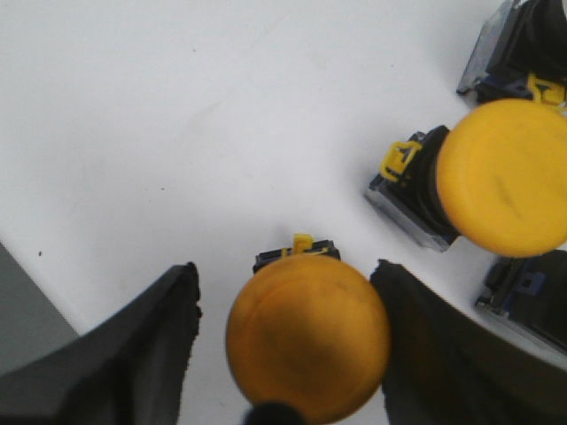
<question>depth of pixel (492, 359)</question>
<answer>about 2.9 in</answer>
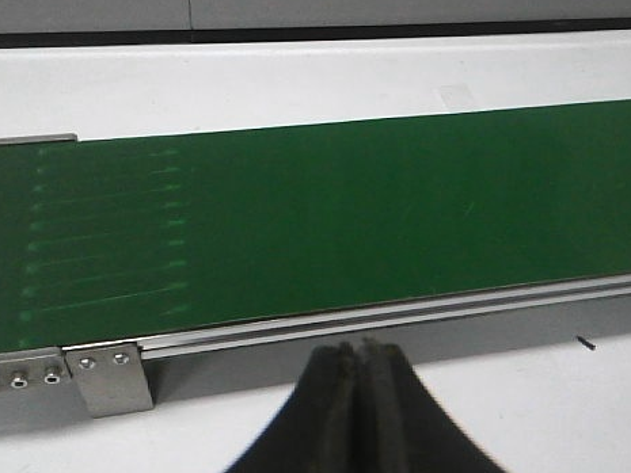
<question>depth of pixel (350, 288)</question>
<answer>about 14.1 in</answer>
